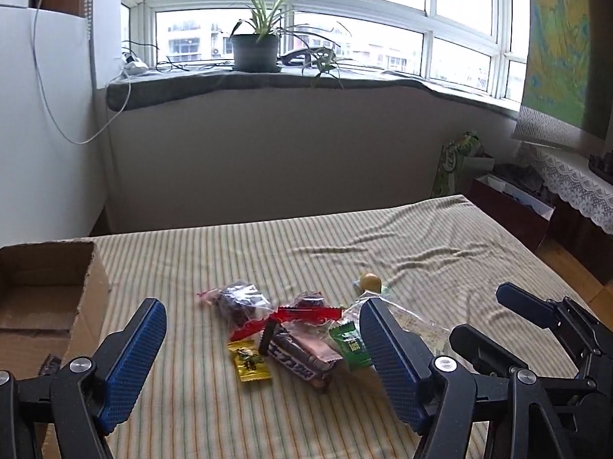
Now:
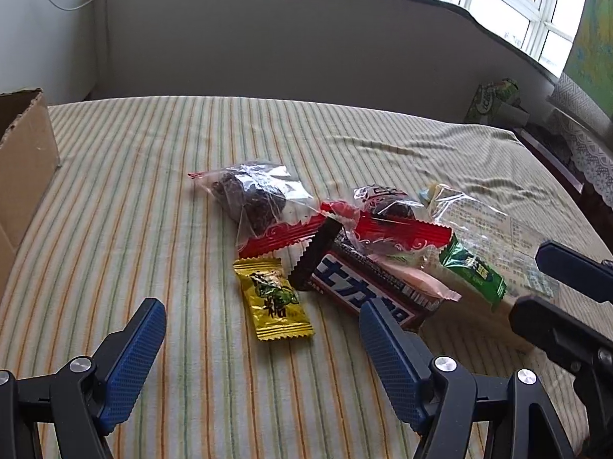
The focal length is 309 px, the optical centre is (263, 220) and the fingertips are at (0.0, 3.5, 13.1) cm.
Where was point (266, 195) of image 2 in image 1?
[241, 306]
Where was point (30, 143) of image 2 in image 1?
[96, 280]
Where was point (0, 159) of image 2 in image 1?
[86, 295]
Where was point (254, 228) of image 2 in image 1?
[237, 324]
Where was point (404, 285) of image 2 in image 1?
[309, 355]
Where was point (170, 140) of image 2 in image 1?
[182, 268]
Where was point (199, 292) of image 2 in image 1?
[210, 362]
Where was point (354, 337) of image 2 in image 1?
[295, 380]
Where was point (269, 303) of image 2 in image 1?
[247, 363]
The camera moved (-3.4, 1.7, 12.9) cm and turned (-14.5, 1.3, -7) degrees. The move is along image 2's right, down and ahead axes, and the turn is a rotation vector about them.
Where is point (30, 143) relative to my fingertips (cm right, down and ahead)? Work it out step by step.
Same point in image 1: (96, 280)
Lens distortion: too large to triangulate
Depth ≈ 14.6 cm
Right of the camera ≈ -14.3 cm
Down from the camera ≈ -4.7 cm
Offset = (right, down, depth) - fingertips = (-14.3, -4.7, 14.6) - (0.0, 3.5, 13.1) = (-14.3, -8.2, 1.5) cm
Between the fingers? no
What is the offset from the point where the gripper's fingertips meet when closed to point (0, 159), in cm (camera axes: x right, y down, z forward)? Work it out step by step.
Same point in image 1: (86, 295)
Lens distortion: too large to triangulate
Depth ≈ 11.2 cm
Right of the camera ≈ -13.3 cm
Down from the camera ≈ -3.1 cm
Offset = (right, down, depth) - fingertips = (-13.3, -3.1, 11.2) - (0.0, 3.5, 13.1) = (-13.3, -6.6, -1.9) cm
Between the fingers? no
